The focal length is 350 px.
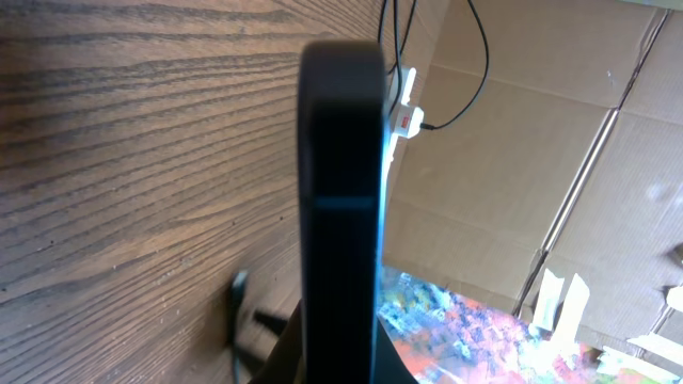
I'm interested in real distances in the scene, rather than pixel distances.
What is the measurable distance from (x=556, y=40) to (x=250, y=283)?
2.926ft

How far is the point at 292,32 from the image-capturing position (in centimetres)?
23.1

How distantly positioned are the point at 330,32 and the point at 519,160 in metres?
0.77

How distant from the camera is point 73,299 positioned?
0.14 m

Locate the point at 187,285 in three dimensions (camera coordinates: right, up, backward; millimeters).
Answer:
(-96, -57, -213)

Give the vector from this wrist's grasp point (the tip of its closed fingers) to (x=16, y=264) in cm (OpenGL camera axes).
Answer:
(-11.0, 0.9, -2.2)

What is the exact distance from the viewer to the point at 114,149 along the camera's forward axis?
137 millimetres

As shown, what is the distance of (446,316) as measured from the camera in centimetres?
107.9

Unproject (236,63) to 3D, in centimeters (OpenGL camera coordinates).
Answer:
(-5.8, 7.1, -18.8)

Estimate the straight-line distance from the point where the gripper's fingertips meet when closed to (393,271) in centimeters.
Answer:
104.1

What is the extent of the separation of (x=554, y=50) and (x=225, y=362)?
930 millimetres

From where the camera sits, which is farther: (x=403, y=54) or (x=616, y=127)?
(x=616, y=127)

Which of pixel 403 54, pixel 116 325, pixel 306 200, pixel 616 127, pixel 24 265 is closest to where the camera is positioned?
pixel 306 200

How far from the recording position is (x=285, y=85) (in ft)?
0.80

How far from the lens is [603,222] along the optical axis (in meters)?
0.86

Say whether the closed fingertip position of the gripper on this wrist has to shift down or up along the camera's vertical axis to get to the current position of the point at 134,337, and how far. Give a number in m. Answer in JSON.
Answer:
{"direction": "down", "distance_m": 0.044}

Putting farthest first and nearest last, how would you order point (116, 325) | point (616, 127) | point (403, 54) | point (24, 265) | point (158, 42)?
point (616, 127), point (403, 54), point (116, 325), point (158, 42), point (24, 265)

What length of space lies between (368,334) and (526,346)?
117.9 centimetres

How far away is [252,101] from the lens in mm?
215

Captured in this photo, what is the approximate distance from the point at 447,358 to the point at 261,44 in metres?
1.17

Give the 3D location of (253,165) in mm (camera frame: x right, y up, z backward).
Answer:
(-62, 19, -241)

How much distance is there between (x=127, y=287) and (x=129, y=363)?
5.2 centimetres

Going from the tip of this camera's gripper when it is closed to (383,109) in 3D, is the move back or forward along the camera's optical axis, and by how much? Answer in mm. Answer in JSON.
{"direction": "back", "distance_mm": 46}

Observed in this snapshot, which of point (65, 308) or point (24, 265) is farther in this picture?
point (65, 308)

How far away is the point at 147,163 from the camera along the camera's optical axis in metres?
0.15

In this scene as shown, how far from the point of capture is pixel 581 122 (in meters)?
0.83

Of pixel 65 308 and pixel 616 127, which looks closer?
pixel 65 308
